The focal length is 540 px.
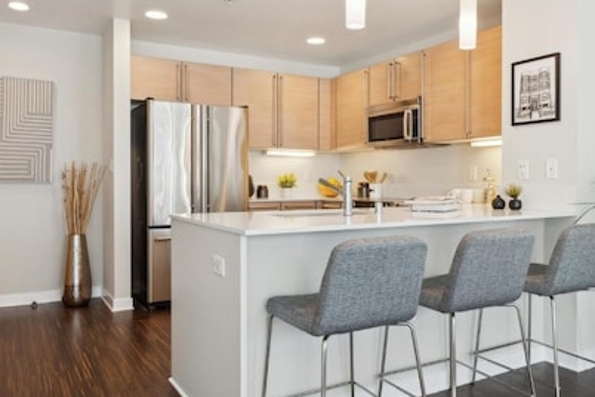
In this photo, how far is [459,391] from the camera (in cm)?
279

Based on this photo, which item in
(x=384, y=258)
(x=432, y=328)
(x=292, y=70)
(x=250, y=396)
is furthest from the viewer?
(x=292, y=70)

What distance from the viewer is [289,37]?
5.13m

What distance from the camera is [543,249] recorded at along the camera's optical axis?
3.23 metres

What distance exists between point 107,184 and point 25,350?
1.77m

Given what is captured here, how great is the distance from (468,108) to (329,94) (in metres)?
2.14

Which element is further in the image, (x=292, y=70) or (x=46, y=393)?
(x=292, y=70)

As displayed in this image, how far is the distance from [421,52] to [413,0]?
2.36 ft

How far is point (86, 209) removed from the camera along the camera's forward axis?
16.0ft

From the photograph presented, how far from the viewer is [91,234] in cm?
509

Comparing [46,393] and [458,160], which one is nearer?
[46,393]

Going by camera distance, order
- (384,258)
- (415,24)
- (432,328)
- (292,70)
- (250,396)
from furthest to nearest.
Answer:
(292,70), (415,24), (432,328), (250,396), (384,258)

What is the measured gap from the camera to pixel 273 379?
2397 millimetres

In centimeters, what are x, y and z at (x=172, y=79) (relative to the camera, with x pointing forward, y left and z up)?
(508, 118, 112)

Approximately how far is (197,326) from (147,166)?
2356 mm

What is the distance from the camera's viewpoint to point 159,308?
4.63 m

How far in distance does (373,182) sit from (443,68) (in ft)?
5.86

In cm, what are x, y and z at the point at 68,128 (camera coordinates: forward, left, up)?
(499, 210, 65)

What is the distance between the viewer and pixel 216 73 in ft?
17.5

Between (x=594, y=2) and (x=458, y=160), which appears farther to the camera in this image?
(x=458, y=160)

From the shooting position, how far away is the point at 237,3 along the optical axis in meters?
4.13

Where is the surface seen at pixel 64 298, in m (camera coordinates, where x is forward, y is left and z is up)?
(4.73, 2.01, -0.86)

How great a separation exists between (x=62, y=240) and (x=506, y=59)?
13.3ft
